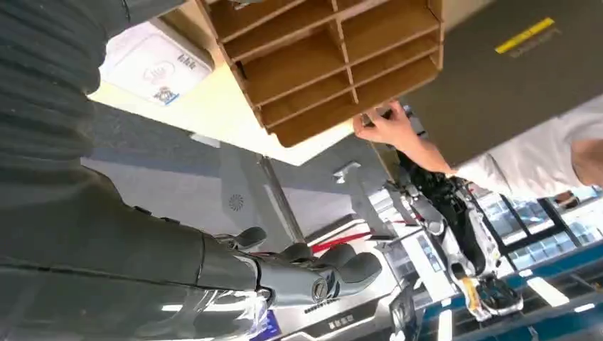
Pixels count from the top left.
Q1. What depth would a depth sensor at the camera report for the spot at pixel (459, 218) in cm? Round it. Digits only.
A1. 199

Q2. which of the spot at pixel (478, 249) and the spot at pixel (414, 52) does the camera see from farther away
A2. spot at pixel (478, 249)

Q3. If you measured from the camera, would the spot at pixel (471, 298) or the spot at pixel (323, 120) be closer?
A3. spot at pixel (323, 120)

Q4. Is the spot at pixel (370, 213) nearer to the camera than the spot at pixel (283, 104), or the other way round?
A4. spot at pixel (283, 104)

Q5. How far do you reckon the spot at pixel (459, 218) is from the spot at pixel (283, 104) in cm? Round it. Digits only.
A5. 199

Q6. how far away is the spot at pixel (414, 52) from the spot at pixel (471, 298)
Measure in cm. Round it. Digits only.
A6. 211

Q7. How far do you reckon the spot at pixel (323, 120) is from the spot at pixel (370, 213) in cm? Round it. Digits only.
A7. 346

